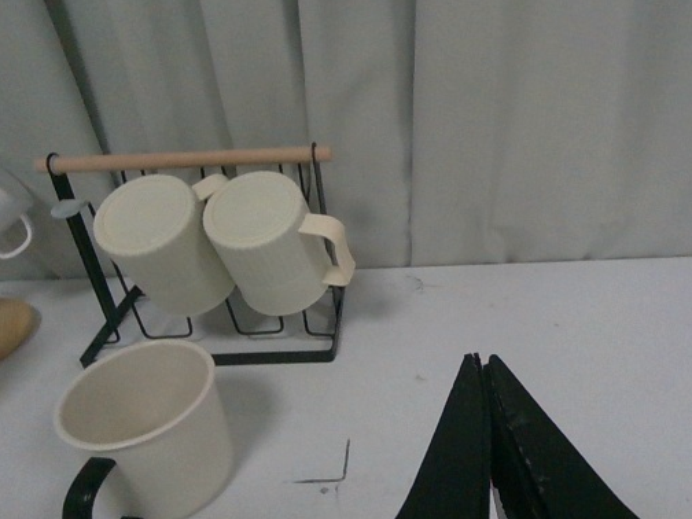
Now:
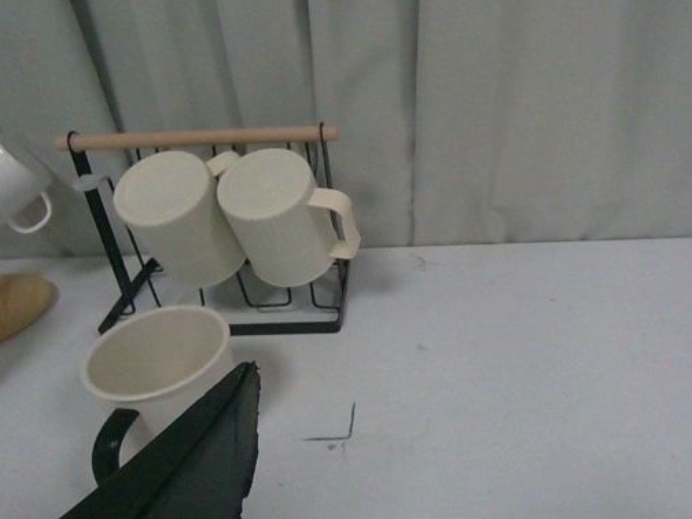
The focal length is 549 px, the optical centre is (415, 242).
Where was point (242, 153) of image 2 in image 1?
[231, 175]
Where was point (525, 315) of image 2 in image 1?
[528, 341]
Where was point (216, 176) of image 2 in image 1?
[202, 201]
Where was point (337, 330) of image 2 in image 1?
[331, 359]
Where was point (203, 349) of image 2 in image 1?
[188, 385]
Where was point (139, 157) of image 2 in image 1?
[124, 179]
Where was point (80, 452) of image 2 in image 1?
[56, 499]
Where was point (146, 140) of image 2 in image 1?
[130, 162]
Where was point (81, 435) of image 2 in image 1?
[58, 480]
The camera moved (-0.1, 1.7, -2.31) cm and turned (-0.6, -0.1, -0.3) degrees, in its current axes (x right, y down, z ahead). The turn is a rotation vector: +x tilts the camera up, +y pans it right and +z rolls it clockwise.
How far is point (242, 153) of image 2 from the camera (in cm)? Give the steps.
In image 1: (231, 175)
Lens distortion: small
Without the rotation = (231, 175) rotated by (0.6, 0.1, 0.3) degrees = (232, 168)
Parallax in y = 168 - 153 = 15 px
Pixels from centre = 168 - 242 = -74 px
Depth = (focal length * move down - pixels from centre * move ahead) / parallax = (549 * 1.7 - (-74) * (-2.31)) / 15 = (933.3 - 170.94) / 15 = 762.36 / 15 = 50.8 cm
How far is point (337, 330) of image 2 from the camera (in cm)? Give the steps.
In image 1: (331, 359)
Lens distortion: small
Without the rotation = (331, 359) rotated by (0.6, 0.1, 0.3) degrees = (332, 353)
Parallax in y = 353 - 330 = 23 px
Pixels from centre = 353 - 242 = 111 px
Depth = (focal length * move down - pixels from centre * move ahead) / parallax = (549 * 1.7 - 111 * (-2.31)) / 23 = (933.3 - (-256.41)) / 23 = 1189.71 / 23 = 51.7 cm
